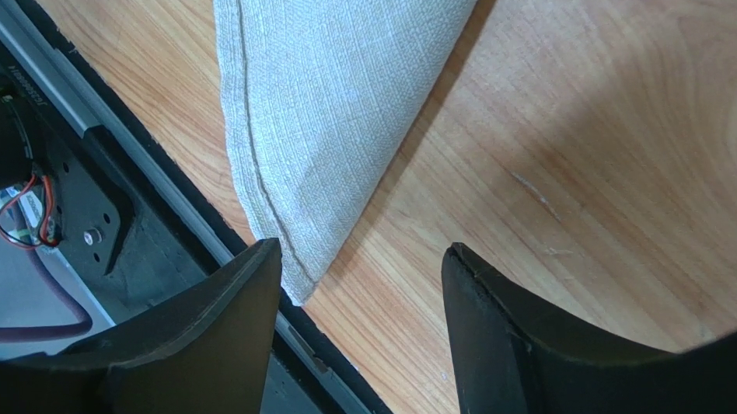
Question: What's the range from the camera to the surface at [6, 43]?
Answer: About 288 millimeters

Question: Distance of the surface at [557, 340] relative to the surface at [6, 43]?
Answer: About 343 millimeters

Question: please estimate depth for the surface at [624, 118]
Answer: About 123 millimeters

Question: What distance separates the surface at [250, 34] from the camera?
Answer: About 179 millimeters

Question: From the surface at [398, 97], how far is the surface at [624, 118]?
Answer: About 62 millimeters

Question: How far does the camera sit from the surface at [218, 308]?
Answer: About 93 millimeters

